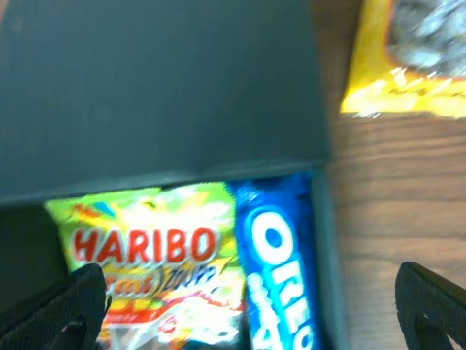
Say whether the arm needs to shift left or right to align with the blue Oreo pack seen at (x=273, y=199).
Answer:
right
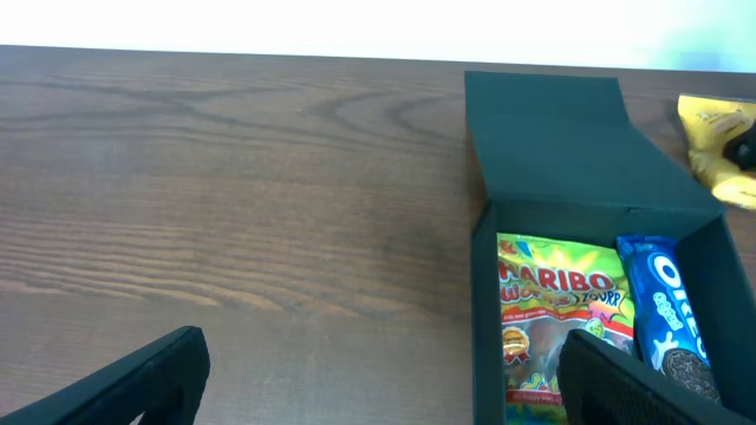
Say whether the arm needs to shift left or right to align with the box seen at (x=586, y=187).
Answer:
right
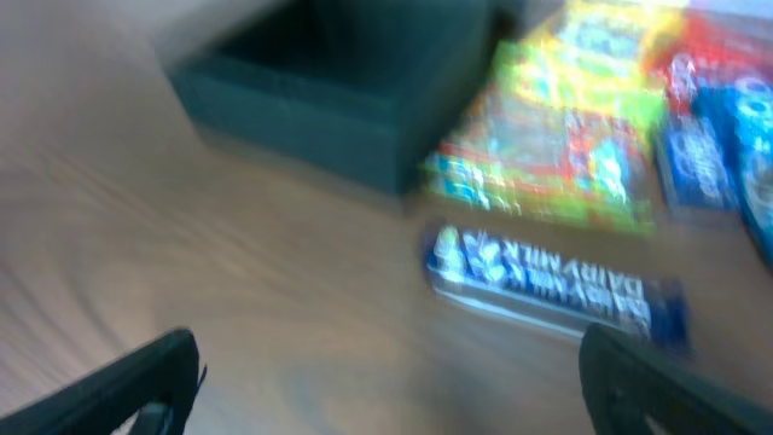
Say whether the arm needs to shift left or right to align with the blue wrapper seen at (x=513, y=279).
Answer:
right
